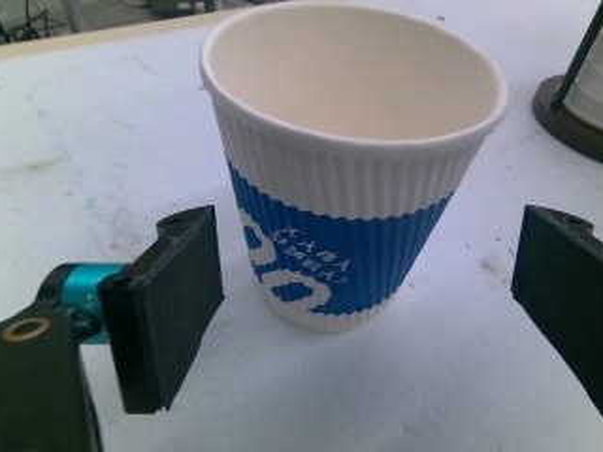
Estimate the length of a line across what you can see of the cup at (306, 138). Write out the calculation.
Actual size ~ 6.9 cm
Edge pixels: (202, 75), (437, 218)
Apparent size = sqrt((437 - 202)**2 + (218 - 75)**2) = 275 px
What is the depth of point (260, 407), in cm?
13.2
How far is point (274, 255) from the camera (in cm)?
12.2
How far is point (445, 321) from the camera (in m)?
0.16
